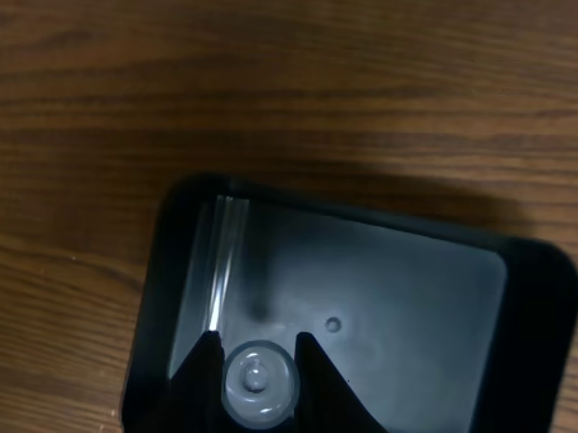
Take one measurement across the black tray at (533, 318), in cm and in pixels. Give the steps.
True size ≈ 18.8 cm
Opposite edges: (143, 296), (560, 381)
Apparent size = √((560 − 143)² + (381 − 296)²) = 426 px
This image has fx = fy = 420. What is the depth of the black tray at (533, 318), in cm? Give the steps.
Depth = focal length × true size ÷ apparent size = 420 × 18.8 ÷ 426 = 18.5 cm
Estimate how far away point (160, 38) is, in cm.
22.8
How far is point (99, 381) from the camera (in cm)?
23.3
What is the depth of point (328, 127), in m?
0.223
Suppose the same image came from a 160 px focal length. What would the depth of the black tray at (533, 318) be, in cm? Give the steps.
Depth = focal length × true size ÷ apparent size = 160 × 18.8 ÷ 426 = 7.1 cm
